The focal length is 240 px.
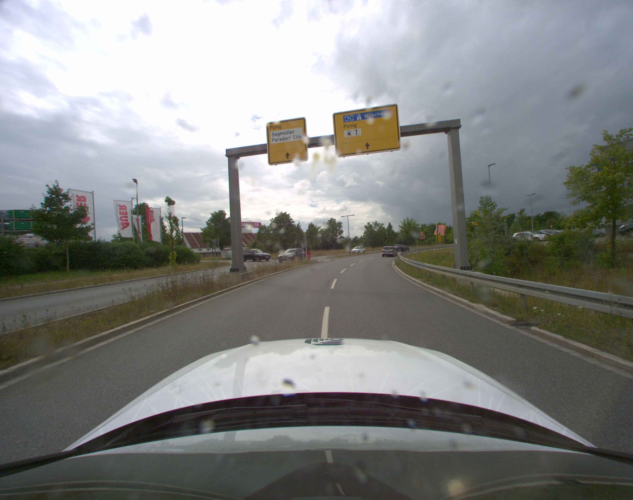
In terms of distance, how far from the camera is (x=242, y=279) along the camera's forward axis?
11.5 metres

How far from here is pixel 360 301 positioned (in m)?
7.03

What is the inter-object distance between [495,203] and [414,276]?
1410 cm

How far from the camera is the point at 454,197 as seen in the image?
10.7 m

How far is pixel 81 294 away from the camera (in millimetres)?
9161

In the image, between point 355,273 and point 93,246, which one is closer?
point 355,273

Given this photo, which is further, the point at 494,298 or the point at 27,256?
the point at 27,256

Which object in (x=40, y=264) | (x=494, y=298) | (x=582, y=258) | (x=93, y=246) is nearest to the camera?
(x=494, y=298)

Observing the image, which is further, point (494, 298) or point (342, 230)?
point (342, 230)

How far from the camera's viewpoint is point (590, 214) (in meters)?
8.86

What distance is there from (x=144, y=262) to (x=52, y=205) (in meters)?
7.44

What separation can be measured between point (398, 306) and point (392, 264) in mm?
16960

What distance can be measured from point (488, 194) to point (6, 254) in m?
33.5

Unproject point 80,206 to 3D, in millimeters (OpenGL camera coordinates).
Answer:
(-21904, 3760, -21595)

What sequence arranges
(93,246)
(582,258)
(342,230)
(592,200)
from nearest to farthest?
(592,200) < (582,258) < (93,246) < (342,230)

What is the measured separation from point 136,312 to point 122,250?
19693 millimetres

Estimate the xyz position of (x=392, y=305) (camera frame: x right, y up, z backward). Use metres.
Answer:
(1.93, -1.51, -6.39)

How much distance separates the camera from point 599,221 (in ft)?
31.6

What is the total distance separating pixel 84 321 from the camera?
5431 millimetres

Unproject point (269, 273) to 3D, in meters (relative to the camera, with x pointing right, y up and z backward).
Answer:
(-3.06, -1.48, -14.10)

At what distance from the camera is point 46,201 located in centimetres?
1665

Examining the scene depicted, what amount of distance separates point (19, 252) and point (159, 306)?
16.4 meters

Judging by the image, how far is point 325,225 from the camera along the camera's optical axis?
69962 mm
